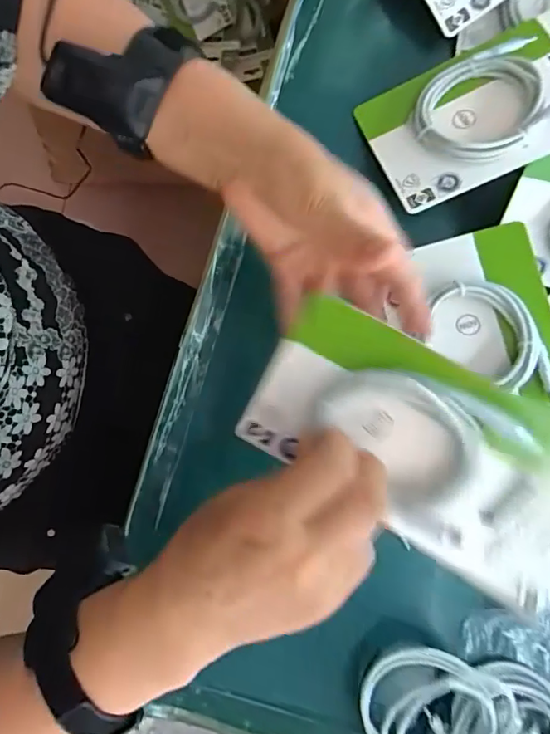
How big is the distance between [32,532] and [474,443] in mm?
407

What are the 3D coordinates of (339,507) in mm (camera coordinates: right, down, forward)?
(24, 61, 249)

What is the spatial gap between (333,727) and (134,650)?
19.8 cm

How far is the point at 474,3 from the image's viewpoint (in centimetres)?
40.5

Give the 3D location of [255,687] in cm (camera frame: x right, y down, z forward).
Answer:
(-2.2, 21.6, 37.8)

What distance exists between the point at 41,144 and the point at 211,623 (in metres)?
0.916

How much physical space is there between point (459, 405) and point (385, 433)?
0.041 meters

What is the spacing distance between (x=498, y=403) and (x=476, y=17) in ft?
1.063

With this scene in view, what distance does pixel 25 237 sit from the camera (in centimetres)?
40.2

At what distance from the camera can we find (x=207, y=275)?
0.373m

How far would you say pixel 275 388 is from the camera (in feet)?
0.988

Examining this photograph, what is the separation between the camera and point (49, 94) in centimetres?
24.7

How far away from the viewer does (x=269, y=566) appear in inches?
9.62

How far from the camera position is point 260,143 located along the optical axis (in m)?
0.261

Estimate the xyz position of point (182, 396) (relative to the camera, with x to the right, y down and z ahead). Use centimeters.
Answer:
(-7.3, 1.8, 36.5)

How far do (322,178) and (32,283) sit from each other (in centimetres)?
25.1

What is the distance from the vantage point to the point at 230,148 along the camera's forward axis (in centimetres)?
26.8

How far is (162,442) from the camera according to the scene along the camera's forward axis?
358 millimetres
